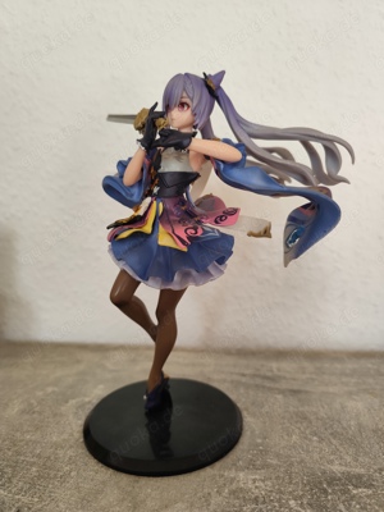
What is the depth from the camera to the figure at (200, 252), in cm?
24.4
